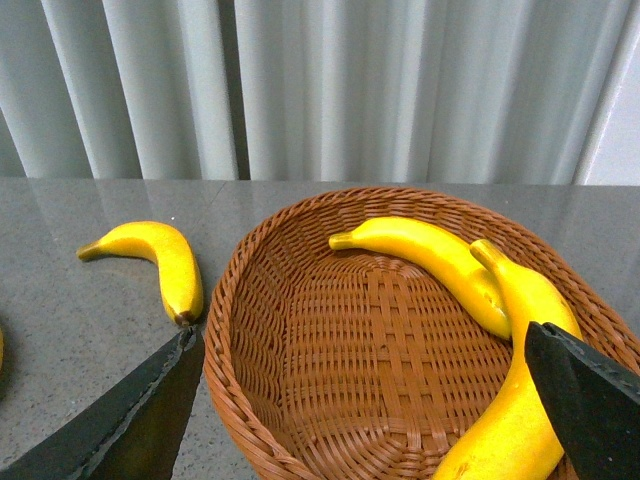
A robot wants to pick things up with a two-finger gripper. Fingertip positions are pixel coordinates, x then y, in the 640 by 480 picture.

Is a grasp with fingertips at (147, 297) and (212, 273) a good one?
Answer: Yes

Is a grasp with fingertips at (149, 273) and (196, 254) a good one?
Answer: Yes

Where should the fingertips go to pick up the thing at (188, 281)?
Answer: [[144, 277], [198, 250]]

